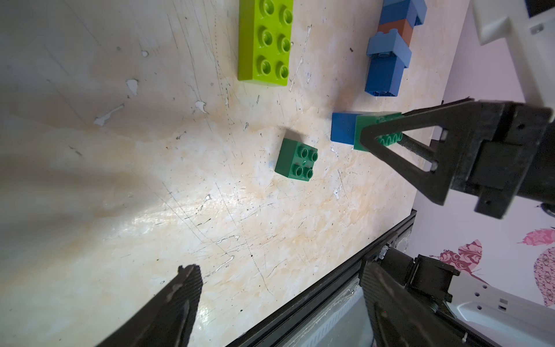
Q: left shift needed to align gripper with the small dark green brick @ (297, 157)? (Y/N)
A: N.
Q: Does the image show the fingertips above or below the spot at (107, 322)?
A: In the image, the fingertips are above the spot at (107, 322).
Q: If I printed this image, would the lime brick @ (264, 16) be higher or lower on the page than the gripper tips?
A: In the image, the lime brick @ (264, 16) appears higher than the gripper tips.
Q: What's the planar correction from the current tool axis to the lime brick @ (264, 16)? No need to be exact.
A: Correction is 1cm to the left and 11cm up.
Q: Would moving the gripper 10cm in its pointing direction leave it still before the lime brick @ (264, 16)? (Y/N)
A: N.
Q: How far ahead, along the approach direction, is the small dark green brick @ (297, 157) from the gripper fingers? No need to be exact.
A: 10cm or so.
